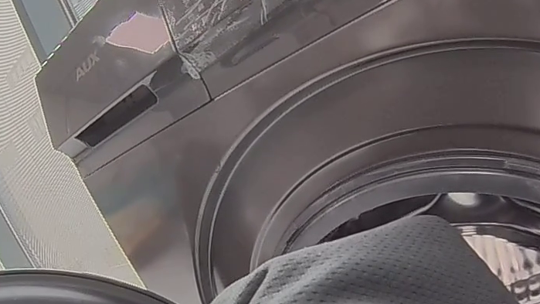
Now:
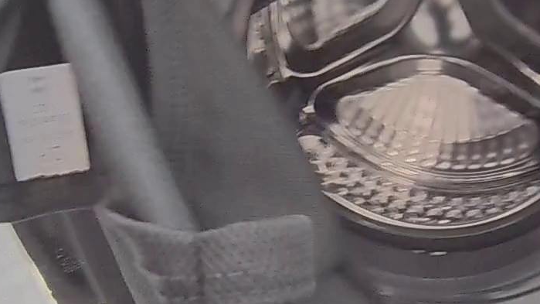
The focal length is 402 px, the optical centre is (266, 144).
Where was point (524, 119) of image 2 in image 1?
out of view
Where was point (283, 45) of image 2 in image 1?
hidden
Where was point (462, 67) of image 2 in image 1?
[496, 225]
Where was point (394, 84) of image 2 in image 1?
hidden
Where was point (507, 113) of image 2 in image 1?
out of view
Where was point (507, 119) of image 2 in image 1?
out of view
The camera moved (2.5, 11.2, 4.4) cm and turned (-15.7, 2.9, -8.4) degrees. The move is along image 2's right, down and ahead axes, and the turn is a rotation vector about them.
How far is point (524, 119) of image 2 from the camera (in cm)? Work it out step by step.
In image 1: out of view, so can't triangulate
Estimated depth: about 47.8 cm
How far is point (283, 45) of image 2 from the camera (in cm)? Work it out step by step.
In image 1: hidden, so can't triangulate
Estimated depth: about 62.5 cm
